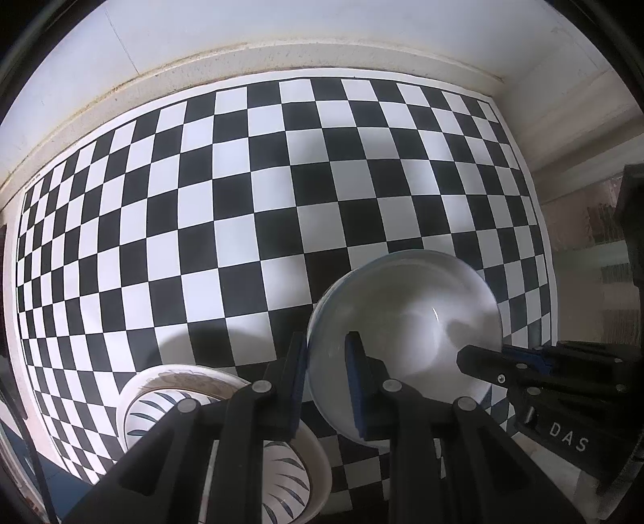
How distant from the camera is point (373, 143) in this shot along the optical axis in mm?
236

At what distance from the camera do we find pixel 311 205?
22.1 cm

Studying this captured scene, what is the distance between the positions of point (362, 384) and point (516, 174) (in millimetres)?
385

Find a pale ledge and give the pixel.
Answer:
[120,92]

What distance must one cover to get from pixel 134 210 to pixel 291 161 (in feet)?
0.580

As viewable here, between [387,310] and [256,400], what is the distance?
0.373 feet

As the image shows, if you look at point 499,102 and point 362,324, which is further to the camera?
point 499,102

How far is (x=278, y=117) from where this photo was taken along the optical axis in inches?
8.90

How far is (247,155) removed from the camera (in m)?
0.218

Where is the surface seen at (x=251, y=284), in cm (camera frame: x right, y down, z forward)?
(-6.3, 1.0, 20.8)

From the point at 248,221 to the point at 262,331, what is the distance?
0.324 feet

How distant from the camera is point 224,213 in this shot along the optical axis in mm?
211

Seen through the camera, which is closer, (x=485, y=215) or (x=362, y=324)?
(x=362, y=324)

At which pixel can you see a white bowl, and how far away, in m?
(402, 314), 0.162 m

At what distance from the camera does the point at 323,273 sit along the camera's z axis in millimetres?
217

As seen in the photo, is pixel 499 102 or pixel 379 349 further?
pixel 499 102

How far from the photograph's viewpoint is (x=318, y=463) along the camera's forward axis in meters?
0.154

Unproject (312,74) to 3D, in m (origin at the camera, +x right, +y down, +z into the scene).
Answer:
(-0.014, -0.252, 0.238)

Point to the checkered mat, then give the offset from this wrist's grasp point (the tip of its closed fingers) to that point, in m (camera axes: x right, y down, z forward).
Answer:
(201, 201), offset (-0.117, -0.103, 0.078)

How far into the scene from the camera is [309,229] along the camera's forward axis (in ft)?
0.718
